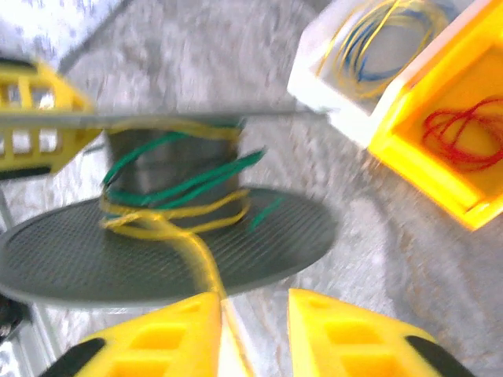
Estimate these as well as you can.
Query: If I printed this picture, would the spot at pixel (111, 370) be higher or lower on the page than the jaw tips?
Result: lower
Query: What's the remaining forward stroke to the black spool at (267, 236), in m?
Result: 0.065 m
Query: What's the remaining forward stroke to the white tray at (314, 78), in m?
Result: 0.286 m
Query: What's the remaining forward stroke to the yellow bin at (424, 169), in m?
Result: 0.185 m
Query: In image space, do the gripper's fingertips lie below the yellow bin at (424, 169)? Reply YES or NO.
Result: YES
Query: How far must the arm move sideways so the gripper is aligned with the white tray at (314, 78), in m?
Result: right by 0.068 m
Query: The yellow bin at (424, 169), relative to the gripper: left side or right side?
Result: right
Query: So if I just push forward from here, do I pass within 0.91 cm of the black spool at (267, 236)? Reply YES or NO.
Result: NO
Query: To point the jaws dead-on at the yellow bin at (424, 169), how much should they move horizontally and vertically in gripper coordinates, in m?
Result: right by 0.154 m / down by 0.029 m
